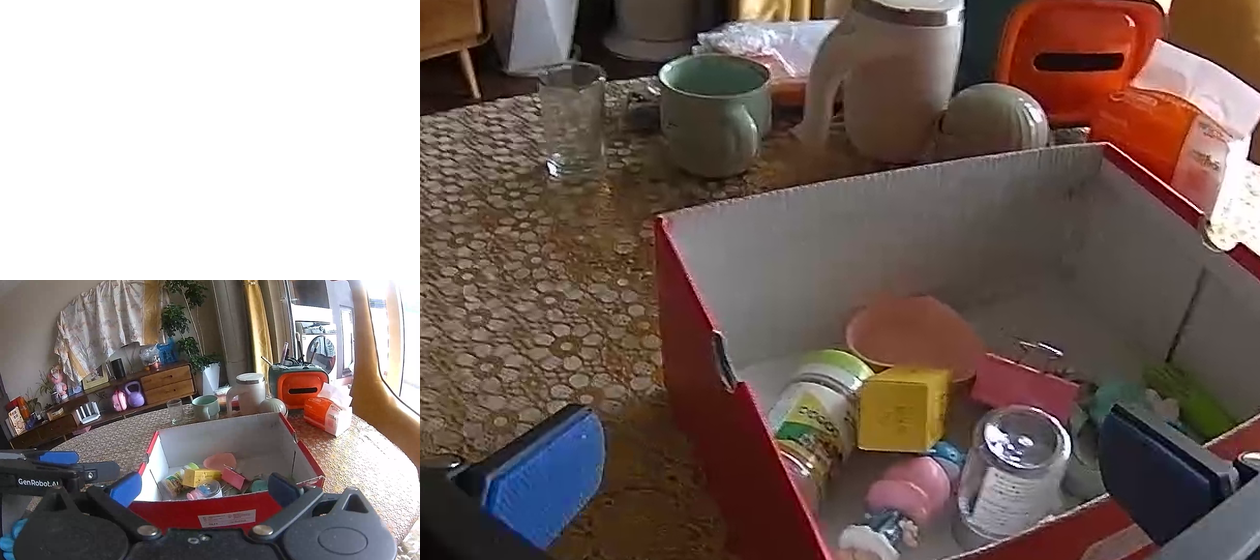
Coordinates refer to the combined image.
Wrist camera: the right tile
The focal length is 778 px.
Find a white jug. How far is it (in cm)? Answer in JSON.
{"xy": [897, 69], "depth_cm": 58.2}
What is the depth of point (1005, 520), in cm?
30.4
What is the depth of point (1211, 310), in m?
0.39
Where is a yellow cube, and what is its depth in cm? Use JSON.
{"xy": [905, 409], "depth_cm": 32.2}
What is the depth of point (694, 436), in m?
0.35
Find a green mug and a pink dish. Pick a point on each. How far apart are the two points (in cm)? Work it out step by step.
Green mug: pixel (715, 115), depth ≈ 54.0 cm
Pink dish: pixel (913, 333), depth ≈ 41.8 cm
Offset across the image ≈ 18.9 cm
Depth offset = 54.0 − 41.8 = 12.2 cm
Distance = √(offset across the image² + depth offset²) = √(18.9² + 12.2²) = 22.5 cm
